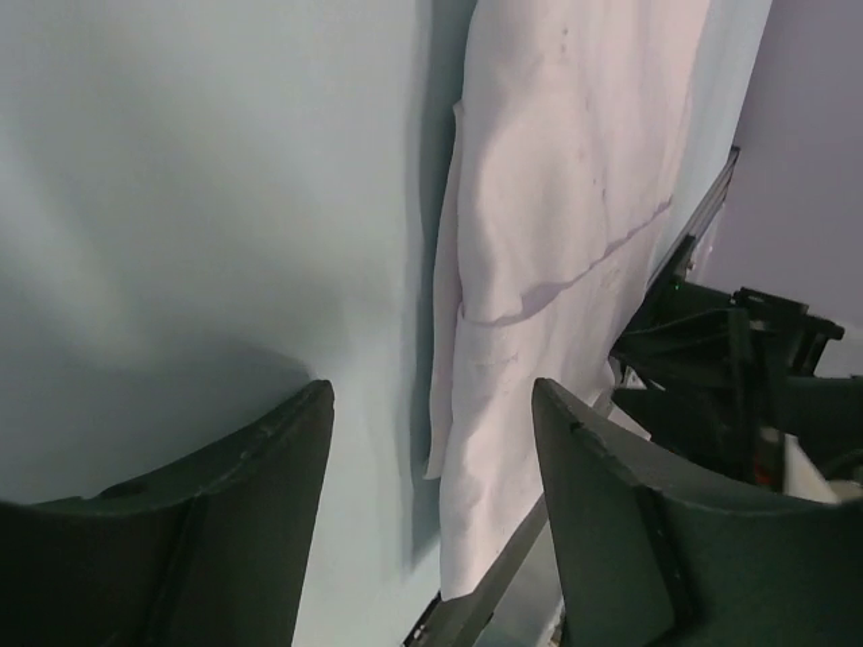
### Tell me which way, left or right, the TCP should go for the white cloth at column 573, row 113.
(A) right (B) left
(A)

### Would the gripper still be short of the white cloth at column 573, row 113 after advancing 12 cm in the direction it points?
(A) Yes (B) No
(B)

